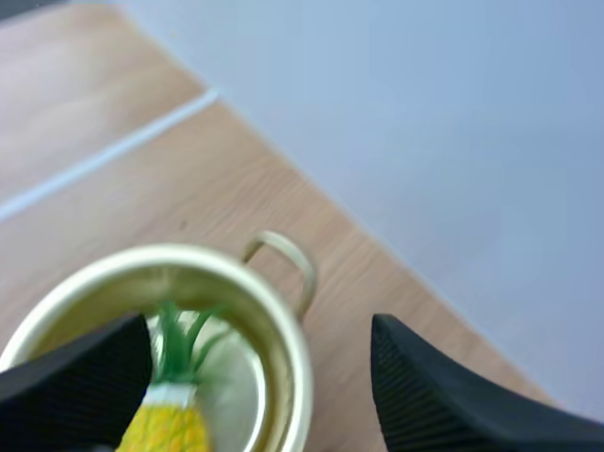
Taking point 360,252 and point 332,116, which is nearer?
point 332,116

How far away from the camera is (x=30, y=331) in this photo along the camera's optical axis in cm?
22.1

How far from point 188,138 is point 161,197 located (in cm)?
7.3

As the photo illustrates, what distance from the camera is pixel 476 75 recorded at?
0.647ft

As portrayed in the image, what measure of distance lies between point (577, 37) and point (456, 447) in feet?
0.548

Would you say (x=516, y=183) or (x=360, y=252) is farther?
(x=360, y=252)

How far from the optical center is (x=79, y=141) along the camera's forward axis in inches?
14.98

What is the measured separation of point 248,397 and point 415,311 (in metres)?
0.150

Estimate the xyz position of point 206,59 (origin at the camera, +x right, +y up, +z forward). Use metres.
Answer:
(-0.096, 0.168, 0.398)

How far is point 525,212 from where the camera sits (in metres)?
0.223

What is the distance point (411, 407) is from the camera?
3.23 inches

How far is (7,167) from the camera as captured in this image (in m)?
0.356

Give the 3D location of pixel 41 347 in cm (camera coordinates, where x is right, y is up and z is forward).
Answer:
(-14.5, -6.8, 22.2)

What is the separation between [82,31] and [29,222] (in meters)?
0.261

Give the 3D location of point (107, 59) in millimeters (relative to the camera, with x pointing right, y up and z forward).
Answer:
(-217, 187, 442)

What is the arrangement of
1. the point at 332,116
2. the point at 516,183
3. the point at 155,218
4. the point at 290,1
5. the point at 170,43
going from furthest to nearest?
1. the point at 170,43
2. the point at 155,218
3. the point at 332,116
4. the point at 290,1
5. the point at 516,183

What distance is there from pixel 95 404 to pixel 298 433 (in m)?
0.142

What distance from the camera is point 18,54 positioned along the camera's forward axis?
43.0 cm

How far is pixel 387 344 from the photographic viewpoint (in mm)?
101

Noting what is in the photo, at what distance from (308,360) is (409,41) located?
0.185 metres

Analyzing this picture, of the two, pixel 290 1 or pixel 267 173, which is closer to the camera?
pixel 290 1

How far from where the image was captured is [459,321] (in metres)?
0.328

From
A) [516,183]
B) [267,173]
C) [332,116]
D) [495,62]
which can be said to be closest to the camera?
[495,62]
